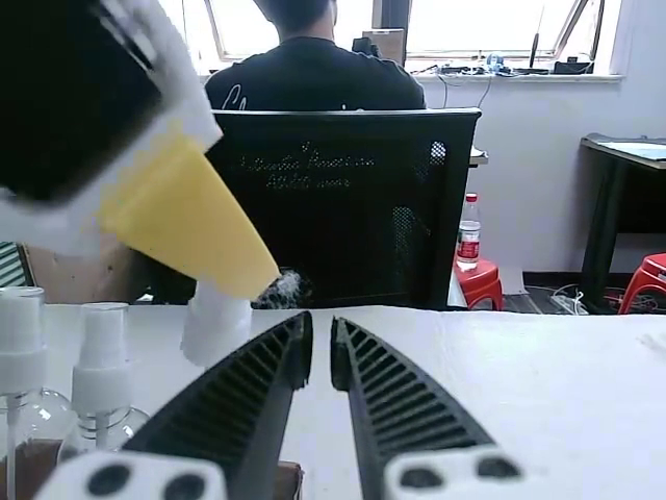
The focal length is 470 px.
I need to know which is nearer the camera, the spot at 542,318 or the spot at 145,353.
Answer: It looks like the spot at 145,353 is nearer.
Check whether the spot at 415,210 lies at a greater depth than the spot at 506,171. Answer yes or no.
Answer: no
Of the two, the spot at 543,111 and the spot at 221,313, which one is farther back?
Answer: The spot at 543,111 is further away.
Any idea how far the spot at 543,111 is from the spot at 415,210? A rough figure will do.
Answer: That's roughly 77 inches.
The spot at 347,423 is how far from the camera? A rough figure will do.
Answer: Looks like 14 inches.
